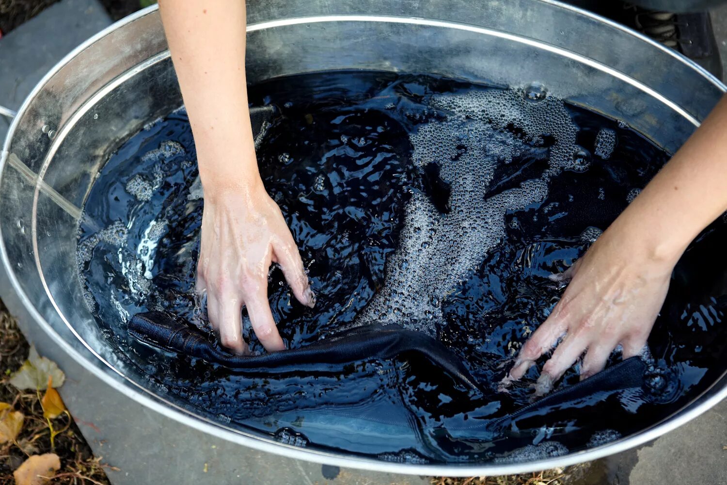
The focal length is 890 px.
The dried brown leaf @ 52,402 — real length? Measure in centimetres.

6 cm.

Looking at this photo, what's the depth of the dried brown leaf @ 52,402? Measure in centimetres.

123 cm.

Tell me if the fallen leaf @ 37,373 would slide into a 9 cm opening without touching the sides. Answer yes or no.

Yes.

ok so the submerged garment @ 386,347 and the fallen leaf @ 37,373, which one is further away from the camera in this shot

The fallen leaf.

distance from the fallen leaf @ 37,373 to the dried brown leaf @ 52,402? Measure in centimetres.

5 cm.

